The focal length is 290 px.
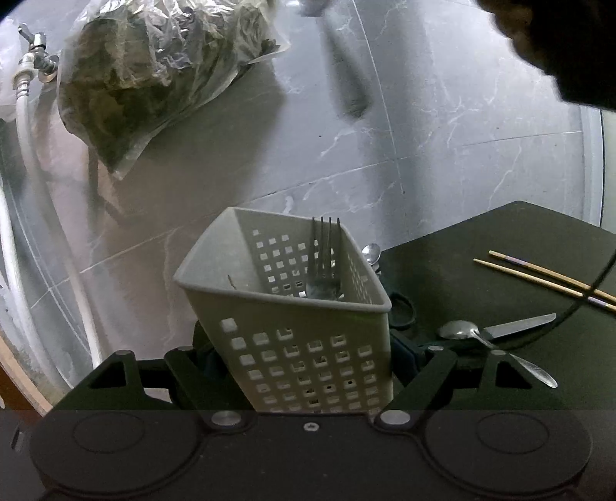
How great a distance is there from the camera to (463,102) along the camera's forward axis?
40.6cm

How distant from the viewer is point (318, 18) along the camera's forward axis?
0.306 m

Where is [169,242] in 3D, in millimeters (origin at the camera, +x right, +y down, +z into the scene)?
(-201, -28, 375)

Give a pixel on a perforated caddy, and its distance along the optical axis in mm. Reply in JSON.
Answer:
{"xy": [292, 339], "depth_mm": 104}

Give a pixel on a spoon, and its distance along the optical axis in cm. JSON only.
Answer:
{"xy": [462, 330], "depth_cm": 24.6}

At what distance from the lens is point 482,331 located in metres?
0.246

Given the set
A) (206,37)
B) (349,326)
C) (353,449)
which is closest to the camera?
(353,449)

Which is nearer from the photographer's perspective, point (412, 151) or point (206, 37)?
point (206, 37)

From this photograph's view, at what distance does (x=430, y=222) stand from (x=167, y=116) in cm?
43.4

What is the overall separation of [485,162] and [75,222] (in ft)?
2.372

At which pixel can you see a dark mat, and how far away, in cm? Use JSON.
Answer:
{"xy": [481, 269], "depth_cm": 33.7}

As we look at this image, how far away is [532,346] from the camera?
204 millimetres

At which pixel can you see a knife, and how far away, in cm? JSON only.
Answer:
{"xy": [519, 326], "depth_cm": 22.9}

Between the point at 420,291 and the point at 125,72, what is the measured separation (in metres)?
0.393

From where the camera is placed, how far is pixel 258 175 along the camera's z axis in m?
0.375

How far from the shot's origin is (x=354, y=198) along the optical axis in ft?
1.386

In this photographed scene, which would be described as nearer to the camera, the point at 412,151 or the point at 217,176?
the point at 217,176

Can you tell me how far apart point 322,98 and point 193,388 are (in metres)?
0.393

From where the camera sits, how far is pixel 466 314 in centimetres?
27.7

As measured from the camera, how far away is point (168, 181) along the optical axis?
1.130 feet

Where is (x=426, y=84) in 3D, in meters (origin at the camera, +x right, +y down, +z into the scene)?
(0.193, -0.296, 0.381)

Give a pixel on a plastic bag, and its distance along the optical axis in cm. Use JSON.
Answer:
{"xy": [153, 73], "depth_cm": 17.7}
